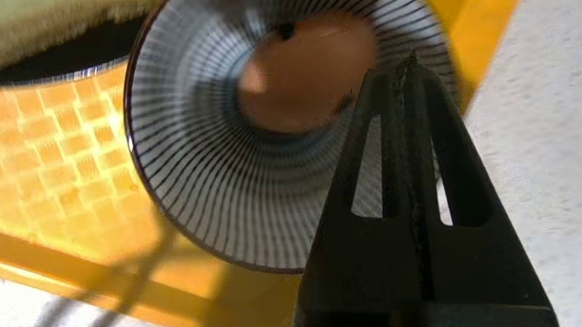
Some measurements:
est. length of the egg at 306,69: 6 cm.
